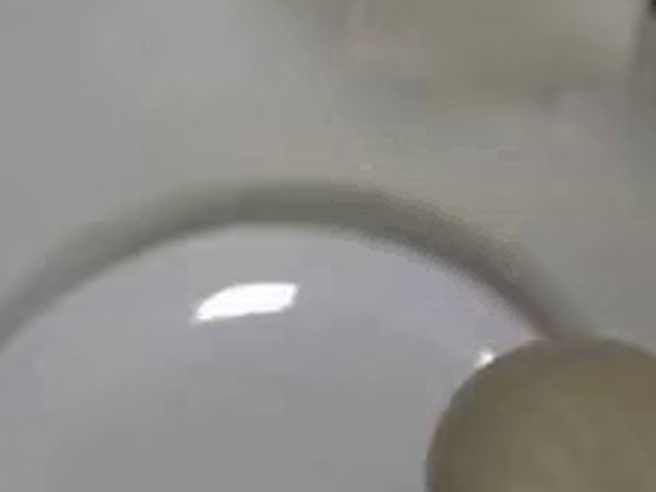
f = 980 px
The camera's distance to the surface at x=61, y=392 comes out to 17 in.
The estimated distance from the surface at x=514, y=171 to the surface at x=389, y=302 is 3 in.
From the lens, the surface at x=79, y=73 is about 18 in away.
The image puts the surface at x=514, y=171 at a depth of 18 in.
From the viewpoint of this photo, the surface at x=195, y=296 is 17 in away.
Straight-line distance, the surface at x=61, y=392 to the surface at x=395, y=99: 8 in.
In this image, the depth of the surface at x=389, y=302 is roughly 18 in.
